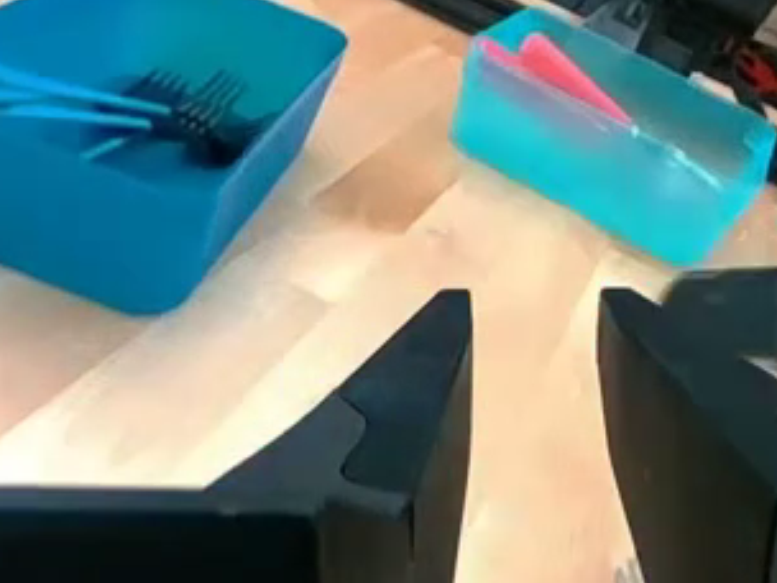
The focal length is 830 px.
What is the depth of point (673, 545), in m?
0.078
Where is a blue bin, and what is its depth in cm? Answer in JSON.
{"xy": [116, 116], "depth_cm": 36.3}
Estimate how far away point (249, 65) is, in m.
0.444
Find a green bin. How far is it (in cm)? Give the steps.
Location: (614, 129)
Edges: (466, 63), (749, 205)
Apparent size = √((749 − 466)² + (205 − 63)²) = 317 px
True size ≈ 17.8 cm
Depth = focal length × true size / apparent size = 830 × 17.8 / 317 = 46.6 cm
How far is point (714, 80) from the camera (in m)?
0.669
